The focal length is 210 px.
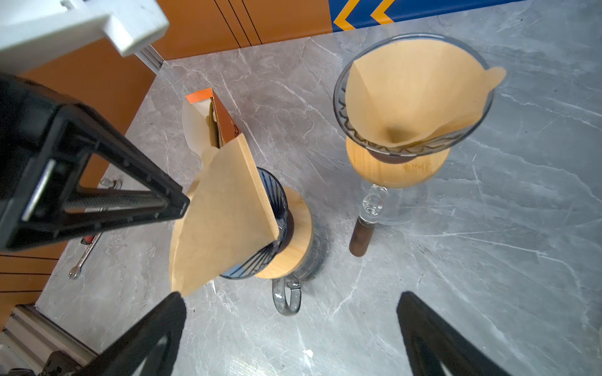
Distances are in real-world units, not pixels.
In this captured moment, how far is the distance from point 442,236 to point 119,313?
56.6 centimetres

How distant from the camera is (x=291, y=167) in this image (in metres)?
0.393

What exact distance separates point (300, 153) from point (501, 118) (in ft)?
1.012

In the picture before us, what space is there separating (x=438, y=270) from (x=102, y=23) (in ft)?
1.213

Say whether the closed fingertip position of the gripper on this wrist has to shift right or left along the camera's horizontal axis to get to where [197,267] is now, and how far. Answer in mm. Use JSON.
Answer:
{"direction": "left", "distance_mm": 70}

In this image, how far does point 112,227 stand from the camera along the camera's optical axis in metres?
0.121

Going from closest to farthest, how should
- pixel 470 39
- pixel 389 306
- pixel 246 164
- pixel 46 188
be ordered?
pixel 46 188 < pixel 246 164 < pixel 389 306 < pixel 470 39

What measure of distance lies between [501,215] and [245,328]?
1.240ft

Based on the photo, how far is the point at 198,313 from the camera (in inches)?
13.73

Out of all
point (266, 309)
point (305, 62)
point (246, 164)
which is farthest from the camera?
point (305, 62)

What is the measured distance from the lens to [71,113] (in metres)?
0.096

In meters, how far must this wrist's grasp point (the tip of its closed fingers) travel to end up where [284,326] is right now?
0.251

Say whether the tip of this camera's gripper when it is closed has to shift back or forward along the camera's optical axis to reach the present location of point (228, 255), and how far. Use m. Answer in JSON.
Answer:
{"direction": "forward", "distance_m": 0.072}

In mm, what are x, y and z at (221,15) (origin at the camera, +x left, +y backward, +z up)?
(188, -552, 408)

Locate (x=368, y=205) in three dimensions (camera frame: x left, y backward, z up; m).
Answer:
(-0.077, -0.218, -0.022)

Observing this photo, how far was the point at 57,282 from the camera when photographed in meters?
0.488

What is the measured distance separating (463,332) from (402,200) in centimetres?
15.5

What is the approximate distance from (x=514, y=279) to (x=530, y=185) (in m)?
0.114

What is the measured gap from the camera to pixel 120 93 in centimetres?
64.6

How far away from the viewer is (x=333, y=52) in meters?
0.468

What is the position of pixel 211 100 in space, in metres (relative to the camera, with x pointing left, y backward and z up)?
(0.149, -0.383, 0.138)

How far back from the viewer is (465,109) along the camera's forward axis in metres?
0.143

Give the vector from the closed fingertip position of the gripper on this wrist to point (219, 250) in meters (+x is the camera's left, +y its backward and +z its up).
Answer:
(0.057, -0.069, 0.001)

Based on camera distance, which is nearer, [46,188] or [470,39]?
[46,188]

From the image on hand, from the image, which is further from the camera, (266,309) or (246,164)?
(266,309)

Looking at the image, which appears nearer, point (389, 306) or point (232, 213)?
point (232, 213)

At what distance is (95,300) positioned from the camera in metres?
0.430
